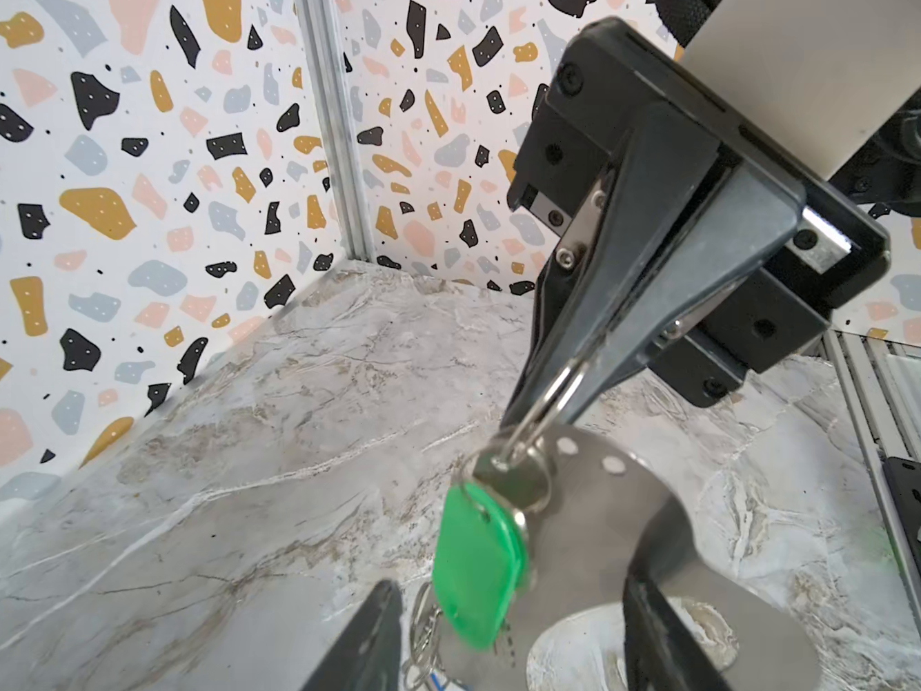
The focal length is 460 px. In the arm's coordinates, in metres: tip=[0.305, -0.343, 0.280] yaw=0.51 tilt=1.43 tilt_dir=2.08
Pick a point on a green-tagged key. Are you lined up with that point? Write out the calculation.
Green-tagged key: at (477, 569)
Where the gripper would land, going straight down: (503, 611)
Error right in the picture ≈ -0.005 m
Error up in the picture ≈ 0.003 m
Picture right, in the arm's axes = (cos(yaw), sin(yaw)) = (cos(0.51), sin(0.51)) = (0.873, 0.488)
Picture up, in the arm's axes = (-sin(yaw), cos(yaw)) = (-0.488, 0.873)
Move = error right × picture right + error up × picture up = -0.005 × (0.873, 0.488) + 0.003 × (-0.488, 0.873) = (-0.006, 0.000) m
New position = tip + move = (0.305, -0.343) + (-0.006, 0.000) = (0.299, -0.343) m
Distance to move = √((-0.006)² + 0.000²) = 0.006 m
Lined up (within 0.02 m)? 0.006 < 0.02, so yes
